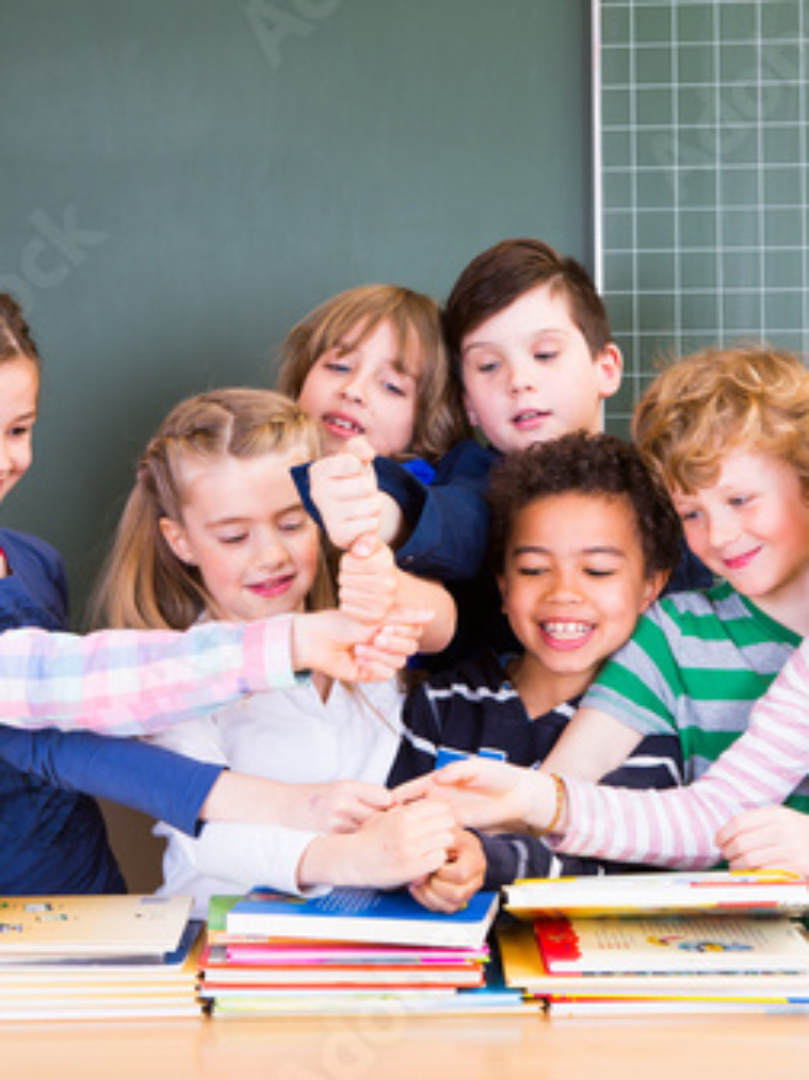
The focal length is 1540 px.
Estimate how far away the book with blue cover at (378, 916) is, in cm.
136.5
